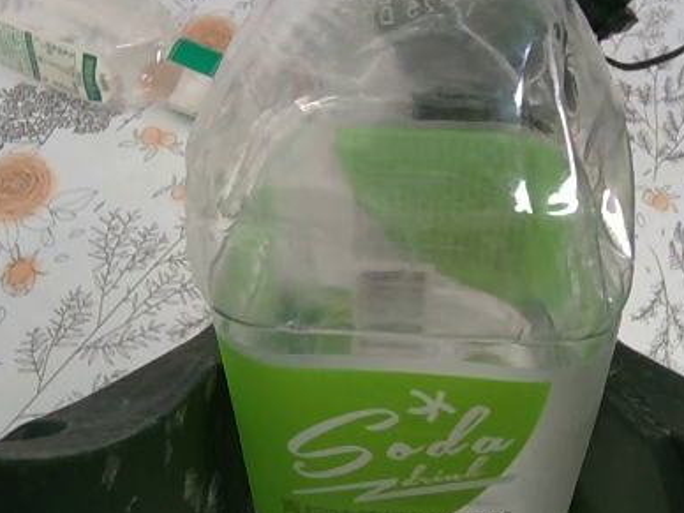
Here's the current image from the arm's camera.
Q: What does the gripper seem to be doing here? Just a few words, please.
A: Gripping a plastic bottle
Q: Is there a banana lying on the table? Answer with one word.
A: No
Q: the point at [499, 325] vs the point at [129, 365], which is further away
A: The point at [129, 365] is deeper.
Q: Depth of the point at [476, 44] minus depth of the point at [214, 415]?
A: That's about -2.1 centimetres.
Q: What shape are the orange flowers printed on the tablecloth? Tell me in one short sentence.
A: The larger ones are roundish, like open rose blooms.
